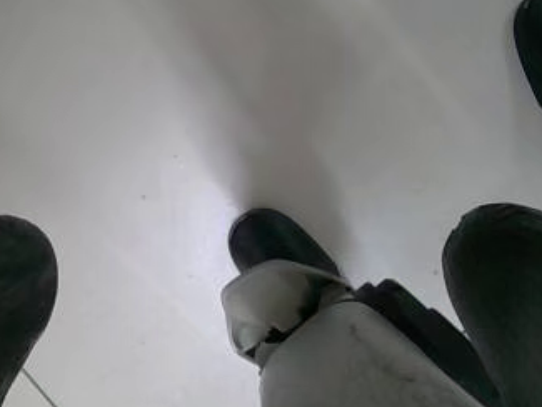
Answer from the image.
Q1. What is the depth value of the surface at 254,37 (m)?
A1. About 0.602 metres

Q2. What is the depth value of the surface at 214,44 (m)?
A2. About 0.601 metres

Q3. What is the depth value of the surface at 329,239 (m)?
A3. About 0.627 metres

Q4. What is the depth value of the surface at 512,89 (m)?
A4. About 0.623 metres

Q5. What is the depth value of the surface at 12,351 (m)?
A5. About 0.084 metres

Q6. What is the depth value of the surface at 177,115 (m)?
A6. About 0.607 metres

